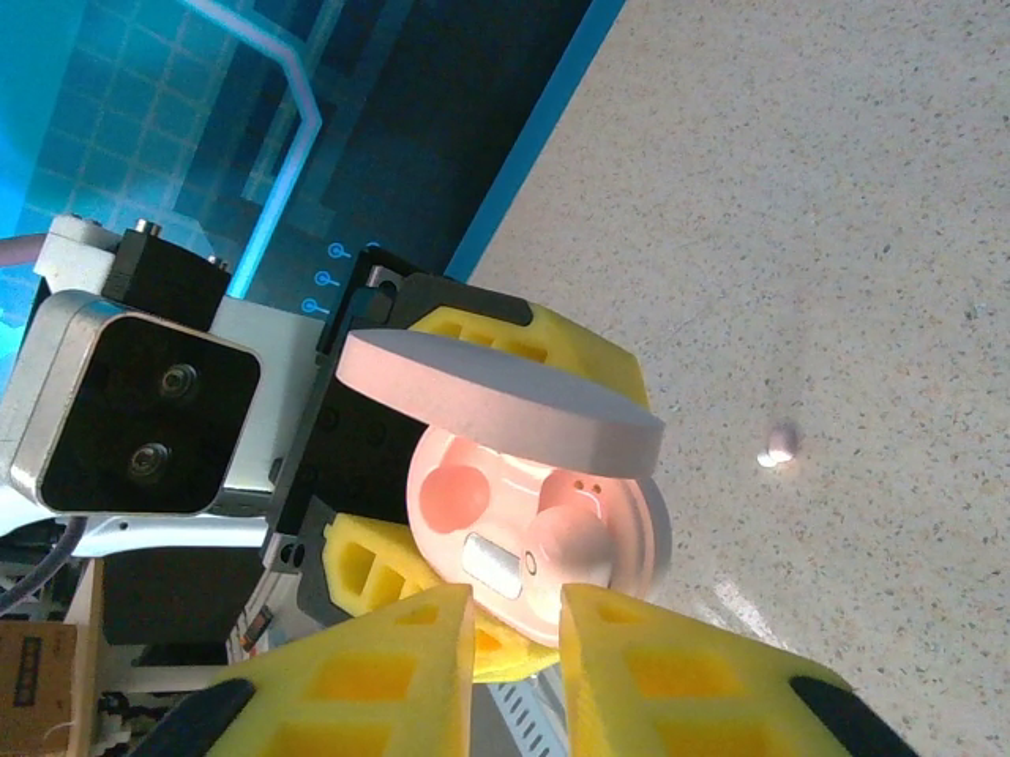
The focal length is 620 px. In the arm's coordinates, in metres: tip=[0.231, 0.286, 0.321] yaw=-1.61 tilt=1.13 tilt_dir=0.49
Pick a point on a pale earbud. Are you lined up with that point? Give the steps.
Pale earbud: pixel (565, 543)
Spot straight below the gripper: (1002, 648)
Error right in the image ~ -0.001 m
Error up in the image ~ 0.012 m
Image right, in the arm's axes = (cos(yaw), sin(yaw)) = (cos(-1.61), sin(-1.61)) = (-0.039, -0.999)
Image up, in the arm's axes = (-sin(yaw), cos(yaw)) = (0.999, -0.039)
Move = error right * image right + error up * image up = -0.001 * (-0.039, -0.999) + 0.012 * (0.999, -0.039) = (0.012, 0.001) m
New position = tip + move = (0.231, 0.286) + (0.012, 0.001) = (0.243, 0.287) m
Distance to move = sqrt(0.012**2 + 0.001**2) = 0.012 m
Lined up (within 0.02 m)? 0.012 < 0.02, so yes
